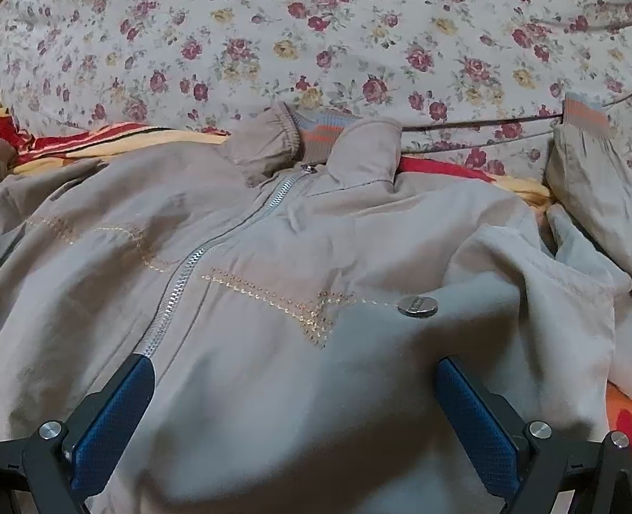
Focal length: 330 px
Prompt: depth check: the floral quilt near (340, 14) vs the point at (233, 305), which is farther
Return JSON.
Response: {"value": "floral quilt near (340, 14)"}

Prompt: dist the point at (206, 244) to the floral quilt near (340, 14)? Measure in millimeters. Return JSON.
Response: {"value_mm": 284}

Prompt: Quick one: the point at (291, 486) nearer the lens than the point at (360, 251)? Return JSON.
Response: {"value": true}

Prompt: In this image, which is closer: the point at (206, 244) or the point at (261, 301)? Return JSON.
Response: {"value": "point at (261, 301)"}

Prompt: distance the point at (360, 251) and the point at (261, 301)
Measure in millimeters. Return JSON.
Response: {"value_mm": 58}

